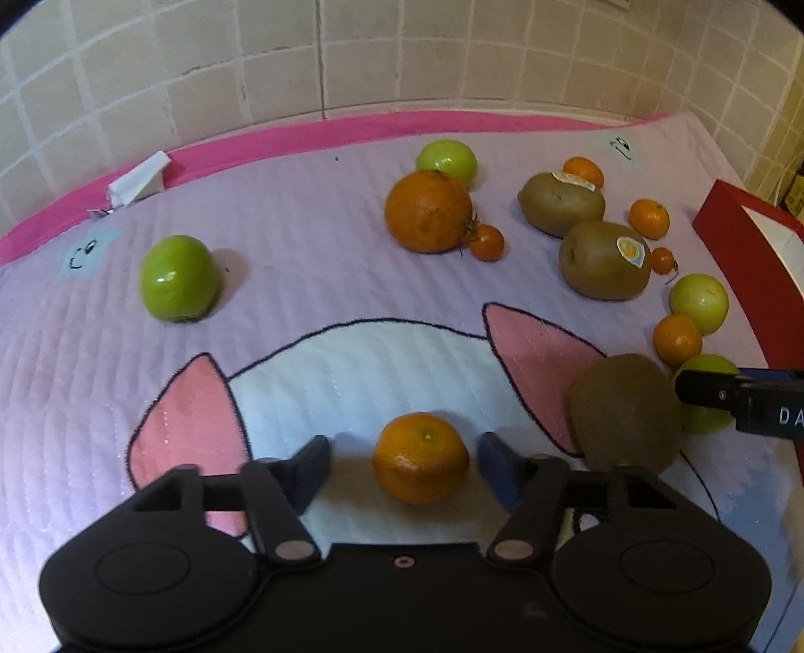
> For a person standing opposite the camera and facing it, which side of the small mandarin near (421, 458) is the plain kiwi on from their point of view, right or left?
Left
> Moving from the small mandarin near (421, 458) to the plain kiwi, does the horizontal pixel coordinate increase?
Yes
